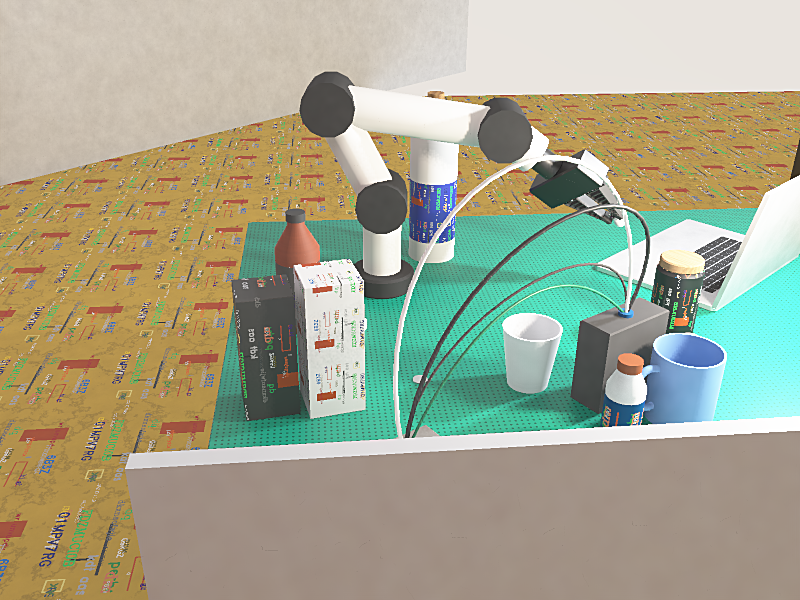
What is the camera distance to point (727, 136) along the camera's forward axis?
4.668 meters

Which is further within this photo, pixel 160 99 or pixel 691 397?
pixel 160 99

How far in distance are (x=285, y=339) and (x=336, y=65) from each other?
14.819ft

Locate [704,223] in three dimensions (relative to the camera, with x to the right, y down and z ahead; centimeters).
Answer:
(65.5, -16.5, 171.3)

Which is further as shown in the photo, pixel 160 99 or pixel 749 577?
pixel 160 99

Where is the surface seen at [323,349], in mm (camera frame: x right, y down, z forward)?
(-97, 63, 1013)

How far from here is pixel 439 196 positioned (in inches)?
57.18

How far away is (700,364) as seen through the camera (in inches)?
42.19

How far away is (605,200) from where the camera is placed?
1329mm

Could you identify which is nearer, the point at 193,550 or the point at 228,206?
the point at 193,550

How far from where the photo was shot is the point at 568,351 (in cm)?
122.0

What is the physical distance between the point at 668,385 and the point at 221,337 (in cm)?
171.4

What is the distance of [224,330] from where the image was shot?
2.515 metres

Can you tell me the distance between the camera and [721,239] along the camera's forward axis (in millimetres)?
1599

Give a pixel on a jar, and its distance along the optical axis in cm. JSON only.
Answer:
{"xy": [679, 288], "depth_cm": 120.7}

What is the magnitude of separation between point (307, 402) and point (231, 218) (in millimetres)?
2455

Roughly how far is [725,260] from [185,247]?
2.168 metres

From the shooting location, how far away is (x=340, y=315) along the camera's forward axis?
99.9 cm
